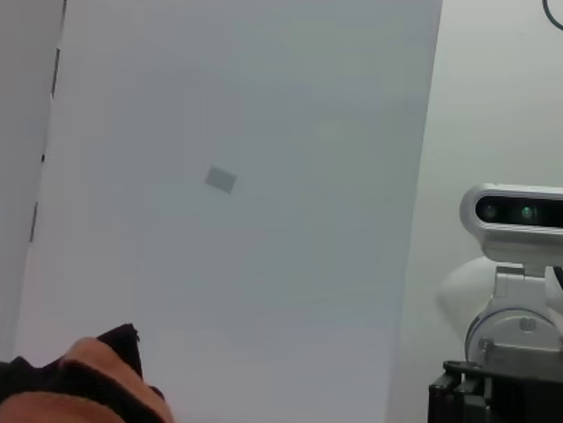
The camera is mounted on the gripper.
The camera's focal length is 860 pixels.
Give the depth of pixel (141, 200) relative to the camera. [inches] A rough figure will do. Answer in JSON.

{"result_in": 37}

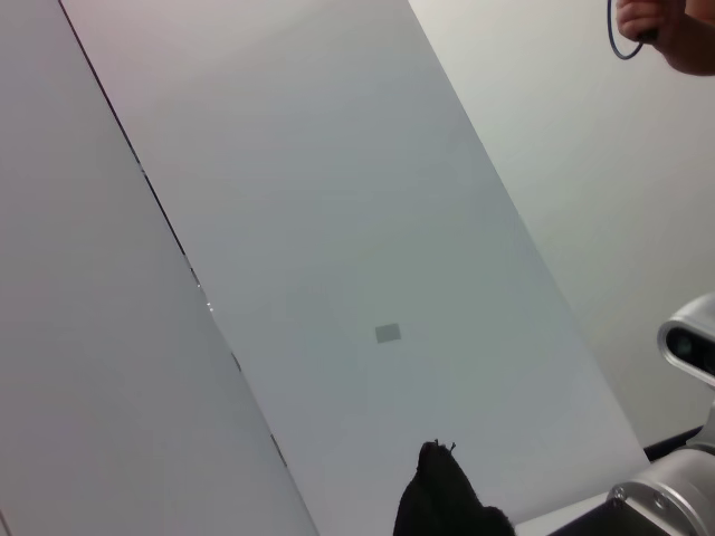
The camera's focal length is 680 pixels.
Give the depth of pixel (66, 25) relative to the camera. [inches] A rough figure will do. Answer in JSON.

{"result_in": 37}

